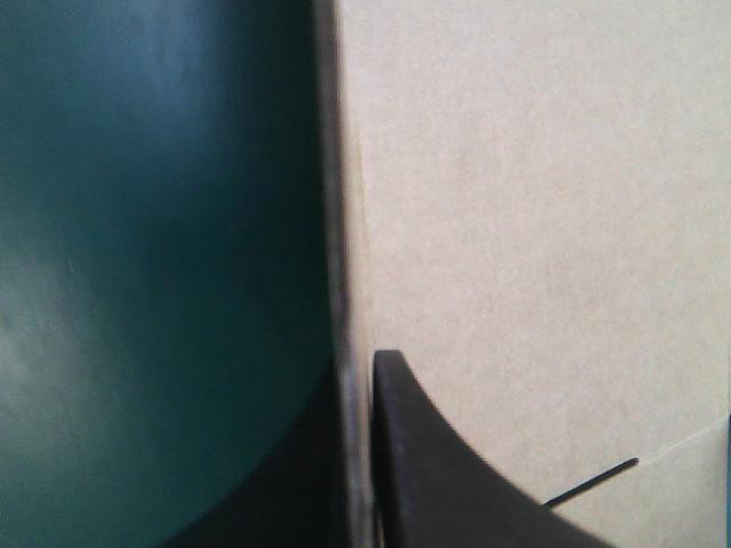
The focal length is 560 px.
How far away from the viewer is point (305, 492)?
0.07 metres

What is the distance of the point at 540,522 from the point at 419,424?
0.03 m

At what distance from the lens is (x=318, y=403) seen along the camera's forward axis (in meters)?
0.09

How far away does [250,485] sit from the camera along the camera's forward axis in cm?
7.2

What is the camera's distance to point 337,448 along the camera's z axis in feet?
0.27

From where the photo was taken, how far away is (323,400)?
9.5cm

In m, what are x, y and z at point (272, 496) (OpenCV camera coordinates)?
(-0.011, 0.030, 0.069)

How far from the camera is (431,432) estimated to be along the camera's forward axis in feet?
0.28

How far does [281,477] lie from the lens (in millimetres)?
73

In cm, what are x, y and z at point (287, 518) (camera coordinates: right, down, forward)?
(-0.8, 3.1, 6.4)

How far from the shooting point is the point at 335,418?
0.293ft

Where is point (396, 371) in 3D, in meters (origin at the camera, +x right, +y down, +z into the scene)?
(0.007, 0.024, 0.106)

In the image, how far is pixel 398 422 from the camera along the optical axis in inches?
3.44
